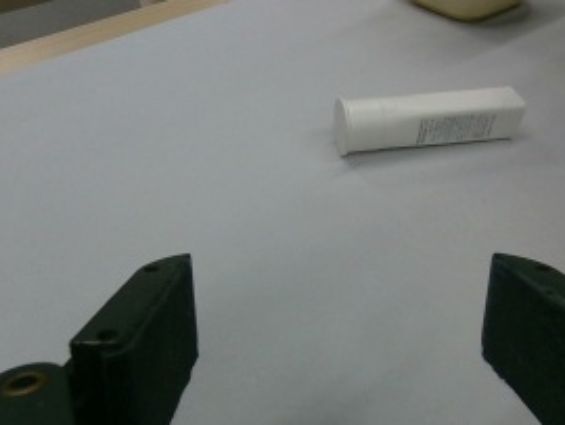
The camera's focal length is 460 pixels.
**Question:** teleop here, will the white tube at x=465, y=116 fit between the pads at 9 mm open? Answer yes or no.
**Answer:** No

**Question:** Camera-to-white tube at x=465, y=116 range? Answer in mm.
**Answer:** Approx. 214 mm

**Question:** Roughly how long would you say the white tube at x=465, y=116 is? Answer in mm.
**Answer:** Approx. 91 mm

